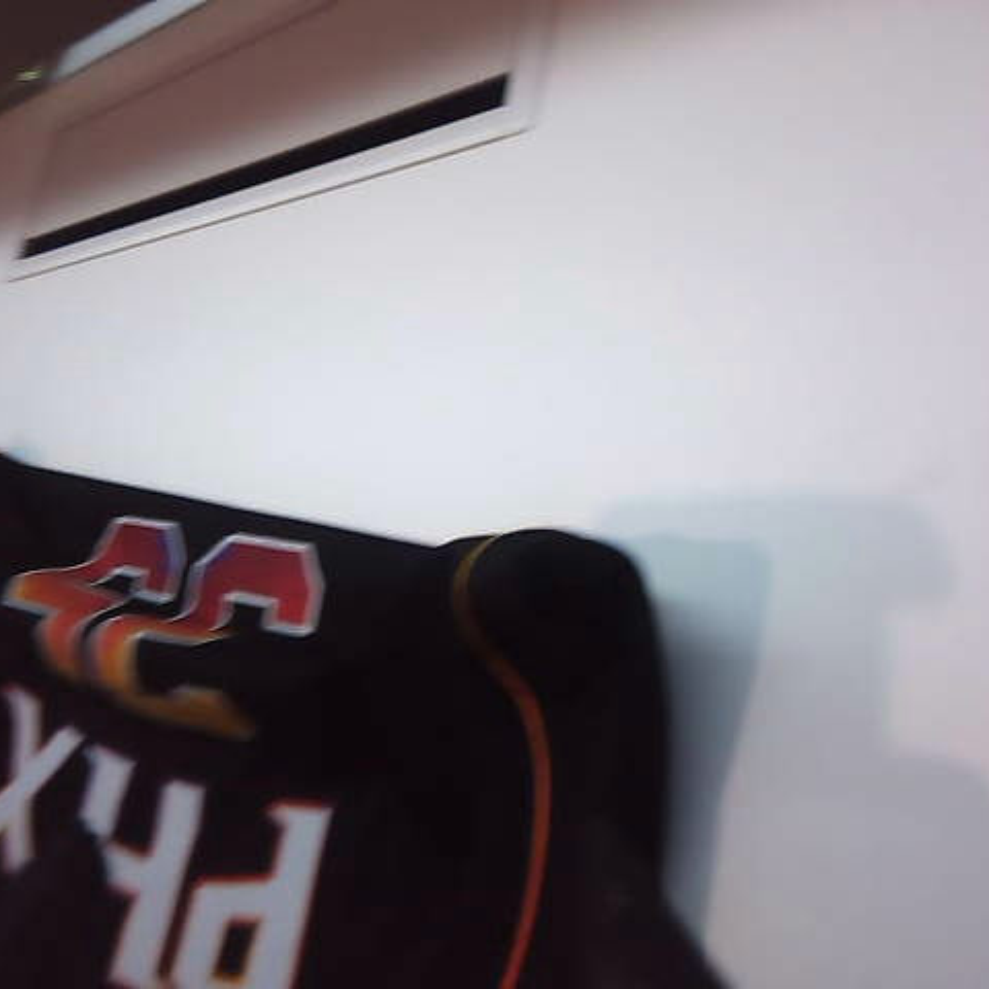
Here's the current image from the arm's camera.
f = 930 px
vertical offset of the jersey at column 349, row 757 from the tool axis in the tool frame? Shift 13.9 cm down.
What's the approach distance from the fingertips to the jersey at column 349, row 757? Around 14.1 cm to go.
